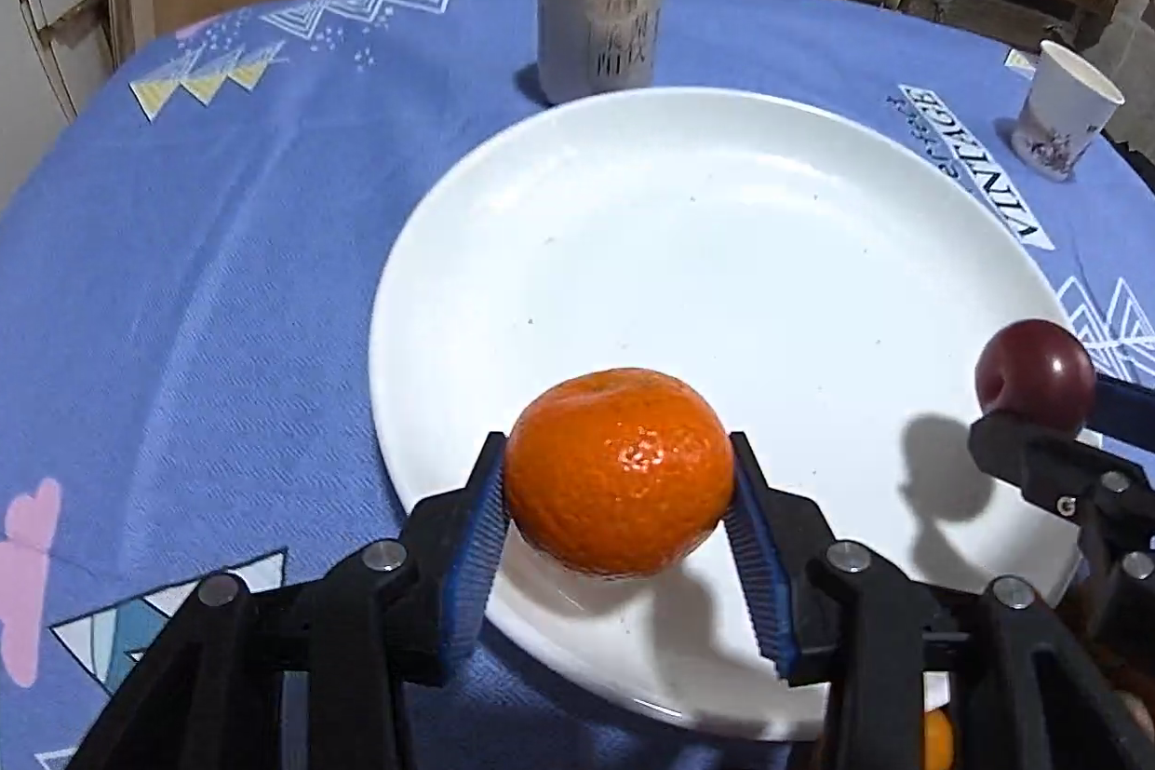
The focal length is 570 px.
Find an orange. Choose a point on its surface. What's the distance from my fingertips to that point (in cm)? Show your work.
Where the fingertips would meet: at (613, 456), depth ~ 13.1 cm
Orange: at (620, 465), depth ~ 9.4 cm
Forward = object depth - fingertip depth = 9.4 - 13.1 = -3.7 cm
Right of the fingertips ~ 0.1 cm
Down from the fingertips ~ -0.8 cm
Total distance = sqrt(forward**2 + right**2 + down**2) = sqrt((-3.7)**2 + 0.1**2 + (-0.8)**2) = 3.8 cm
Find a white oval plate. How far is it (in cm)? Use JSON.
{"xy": [749, 246], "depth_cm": 23.1}
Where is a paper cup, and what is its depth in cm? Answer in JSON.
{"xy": [1069, 103], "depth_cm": 26.8}
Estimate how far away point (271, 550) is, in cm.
14.1
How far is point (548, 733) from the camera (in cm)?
11.9
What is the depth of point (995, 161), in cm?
31.4
